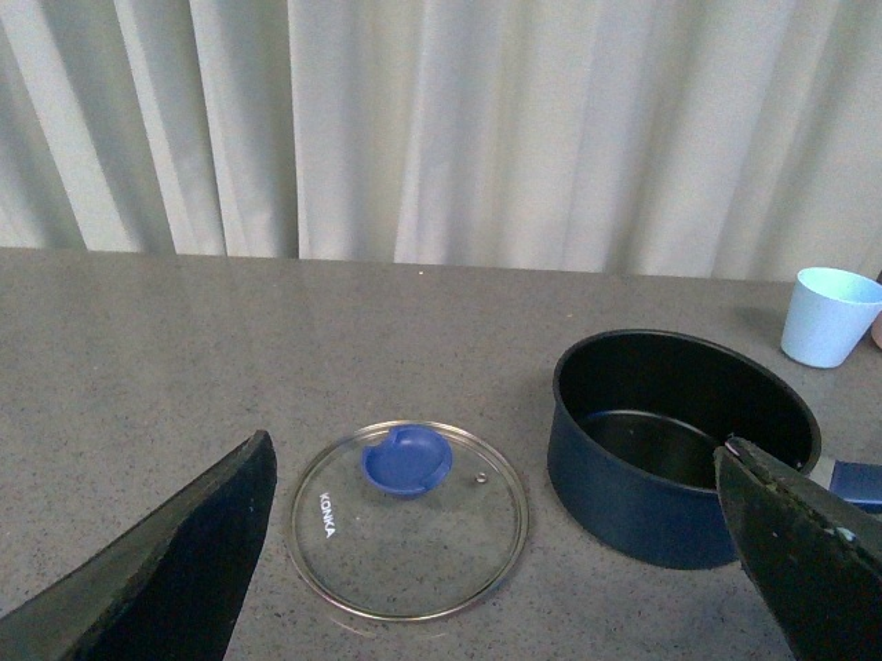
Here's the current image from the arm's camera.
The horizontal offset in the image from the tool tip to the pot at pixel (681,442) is 188 mm right.
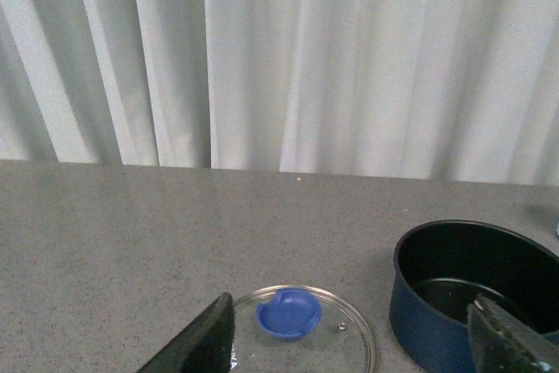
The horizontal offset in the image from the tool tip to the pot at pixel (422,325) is 87 mm right.
